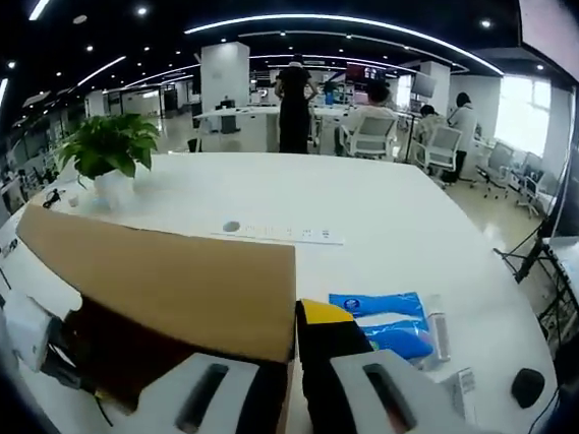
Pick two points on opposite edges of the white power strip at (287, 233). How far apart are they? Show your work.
Real span ≈ 27.3 cm
Opposite edges: (220, 228), (342, 238)
Span in pixels = √((342 − 220)² + (238 − 228)²) = 122 px
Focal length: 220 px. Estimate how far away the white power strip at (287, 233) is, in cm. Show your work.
Depth = focal length × real span ÷ span in pixels = 220 × 27.3 ÷ 122 = 49.2 cm
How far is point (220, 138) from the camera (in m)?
4.217
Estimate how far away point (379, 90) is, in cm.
187.2
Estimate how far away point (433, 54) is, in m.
3.575
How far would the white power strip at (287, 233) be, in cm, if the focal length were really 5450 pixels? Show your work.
Depth = focal length × real span ÷ span in pixels = 5450 × 27.3 ÷ 122 = 1219.5 cm
